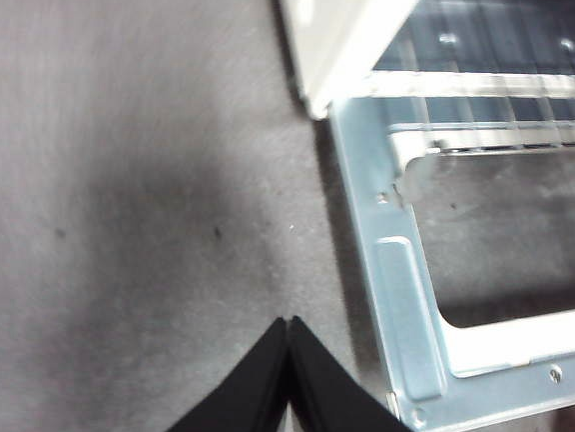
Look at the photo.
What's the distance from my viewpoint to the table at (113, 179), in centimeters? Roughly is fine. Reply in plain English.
The camera is separated from the table at (113, 179) by 23 centimeters.
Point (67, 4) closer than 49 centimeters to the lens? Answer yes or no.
yes
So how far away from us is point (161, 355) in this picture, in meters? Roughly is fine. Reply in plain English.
Seen from the camera, point (161, 355) lies at a depth of 0.21 meters.
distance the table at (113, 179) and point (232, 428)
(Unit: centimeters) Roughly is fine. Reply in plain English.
Measured point to point, the table at (113, 179) and point (232, 428) are 19 centimeters apart.
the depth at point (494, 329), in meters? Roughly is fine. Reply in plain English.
The depth of point (494, 329) is 0.21 meters.
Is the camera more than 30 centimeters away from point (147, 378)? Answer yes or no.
no
